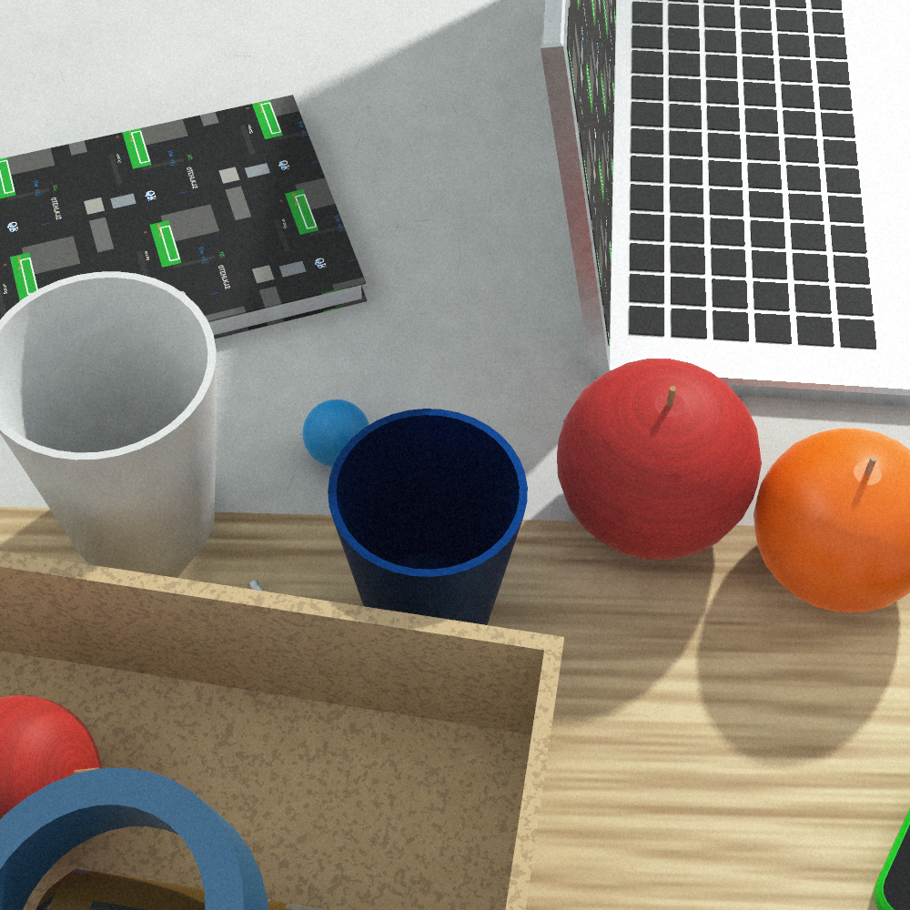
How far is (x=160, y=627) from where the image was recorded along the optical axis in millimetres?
580

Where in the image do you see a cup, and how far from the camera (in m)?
(429, 512), 0.628 m

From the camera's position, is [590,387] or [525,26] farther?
[525,26]

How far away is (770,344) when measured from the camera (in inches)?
27.69

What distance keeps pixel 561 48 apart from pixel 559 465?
16.9cm

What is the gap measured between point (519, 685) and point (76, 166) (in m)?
0.358

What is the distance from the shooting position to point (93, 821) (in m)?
0.511

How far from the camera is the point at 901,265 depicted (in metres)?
0.730

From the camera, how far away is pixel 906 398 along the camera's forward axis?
0.692 m

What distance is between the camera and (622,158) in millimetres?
767

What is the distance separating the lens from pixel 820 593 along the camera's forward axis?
1.985ft

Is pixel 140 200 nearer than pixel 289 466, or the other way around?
pixel 289 466

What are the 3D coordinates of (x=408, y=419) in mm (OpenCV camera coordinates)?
(-18, -13, 586)

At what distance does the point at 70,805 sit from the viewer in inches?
19.77

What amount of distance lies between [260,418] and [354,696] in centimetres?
14.9

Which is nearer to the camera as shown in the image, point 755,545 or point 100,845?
point 100,845

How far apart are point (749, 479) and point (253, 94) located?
1.158 ft

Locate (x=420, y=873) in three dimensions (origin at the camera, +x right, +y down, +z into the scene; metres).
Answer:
(-0.013, 0.153, 0.573)
